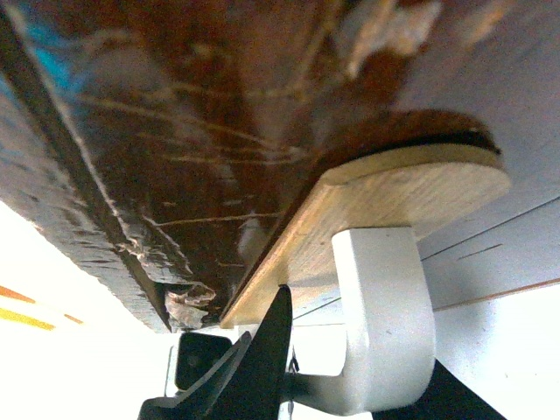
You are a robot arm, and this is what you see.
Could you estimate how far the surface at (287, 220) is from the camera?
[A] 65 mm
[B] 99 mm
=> A
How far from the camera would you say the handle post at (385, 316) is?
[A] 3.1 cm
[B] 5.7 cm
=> B
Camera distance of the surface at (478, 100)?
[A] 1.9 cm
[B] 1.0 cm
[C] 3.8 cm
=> C
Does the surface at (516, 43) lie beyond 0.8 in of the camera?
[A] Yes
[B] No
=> A
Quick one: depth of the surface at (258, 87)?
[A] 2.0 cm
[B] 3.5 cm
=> B
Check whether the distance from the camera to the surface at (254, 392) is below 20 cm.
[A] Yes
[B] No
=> A
